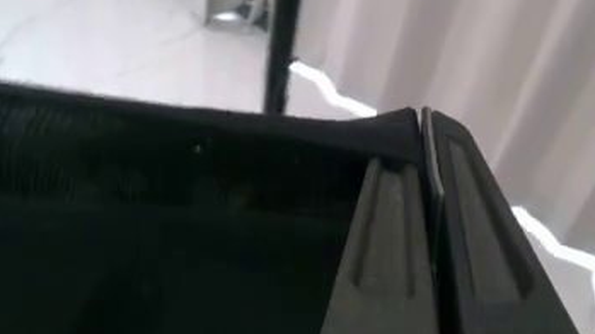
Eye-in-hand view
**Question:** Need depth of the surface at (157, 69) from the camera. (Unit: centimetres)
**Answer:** 185.1 centimetres

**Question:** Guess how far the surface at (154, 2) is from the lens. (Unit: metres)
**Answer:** 2.128 metres

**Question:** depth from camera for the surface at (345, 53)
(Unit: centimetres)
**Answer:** 180.1 centimetres

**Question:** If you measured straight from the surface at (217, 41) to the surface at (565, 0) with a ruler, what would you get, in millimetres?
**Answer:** 1209 millimetres

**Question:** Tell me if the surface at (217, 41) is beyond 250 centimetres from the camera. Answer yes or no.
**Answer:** no

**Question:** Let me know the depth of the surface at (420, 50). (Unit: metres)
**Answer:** 1.579 metres

